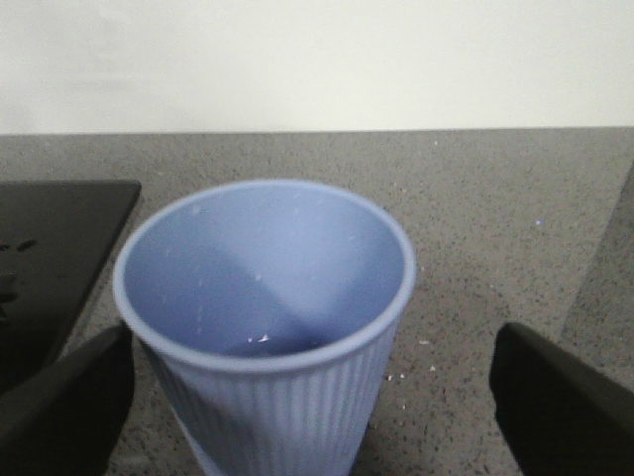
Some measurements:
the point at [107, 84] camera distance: 42.4 cm
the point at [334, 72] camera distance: 43.5 cm
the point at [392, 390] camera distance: 23.5 cm
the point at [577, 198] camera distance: 38.9 cm
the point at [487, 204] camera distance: 37.7 cm
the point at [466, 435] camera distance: 21.7 cm
